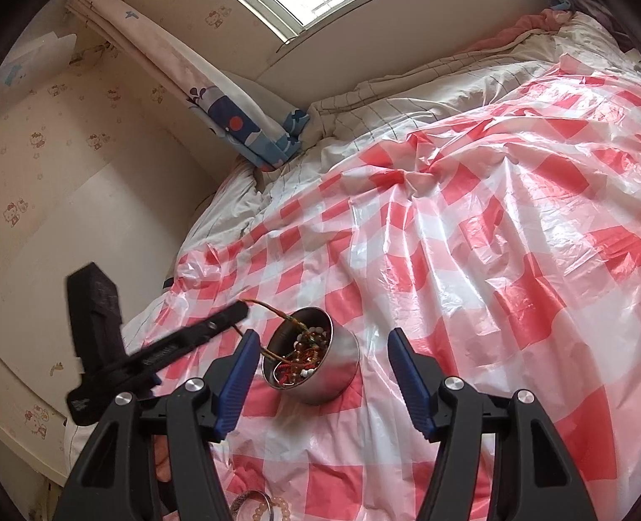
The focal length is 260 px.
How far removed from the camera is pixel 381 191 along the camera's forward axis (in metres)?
0.408

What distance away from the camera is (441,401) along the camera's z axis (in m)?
0.068

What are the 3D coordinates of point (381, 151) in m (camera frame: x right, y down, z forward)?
(0.113, -0.207, 0.446)

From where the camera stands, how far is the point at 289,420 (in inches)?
9.23

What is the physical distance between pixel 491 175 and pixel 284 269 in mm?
379

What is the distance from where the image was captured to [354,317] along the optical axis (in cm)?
28.4

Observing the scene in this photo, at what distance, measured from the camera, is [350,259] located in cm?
33.4

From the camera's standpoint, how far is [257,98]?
868 millimetres

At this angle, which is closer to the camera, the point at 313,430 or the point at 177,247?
the point at 313,430

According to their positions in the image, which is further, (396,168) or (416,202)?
(396,168)

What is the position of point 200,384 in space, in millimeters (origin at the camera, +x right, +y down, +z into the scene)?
(-41, 42, 73)

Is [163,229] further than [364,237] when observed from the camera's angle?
Yes

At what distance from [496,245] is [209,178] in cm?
135.0

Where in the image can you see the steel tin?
[312, 359]

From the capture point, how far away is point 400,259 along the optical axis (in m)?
0.278

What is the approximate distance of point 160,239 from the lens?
94.2 centimetres

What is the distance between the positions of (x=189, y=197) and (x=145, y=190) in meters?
0.231

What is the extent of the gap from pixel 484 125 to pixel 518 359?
35.1cm
